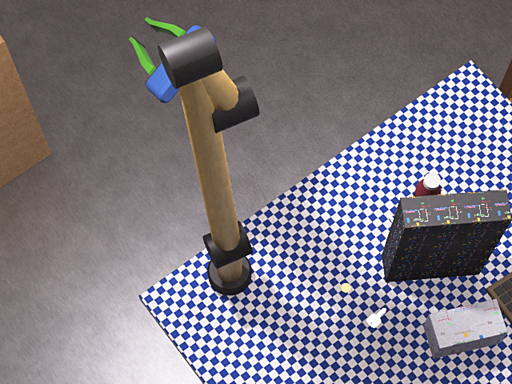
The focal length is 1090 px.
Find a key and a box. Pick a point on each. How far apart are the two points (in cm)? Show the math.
Key: at (375, 318), depth ≈ 205.8 cm
Box: at (465, 329), depth ≈ 197.2 cm
Offset across the image ≈ 15.3 cm
Depth offset = 205.8 − 197.2 = 8.6 cm
Total distance = √(offset across the image² + depth offset²) = √(15.3² + 8.6²) = 17.6 cm
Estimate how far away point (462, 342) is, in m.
1.96
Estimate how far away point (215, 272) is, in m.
2.06
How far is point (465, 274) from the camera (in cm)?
208.1
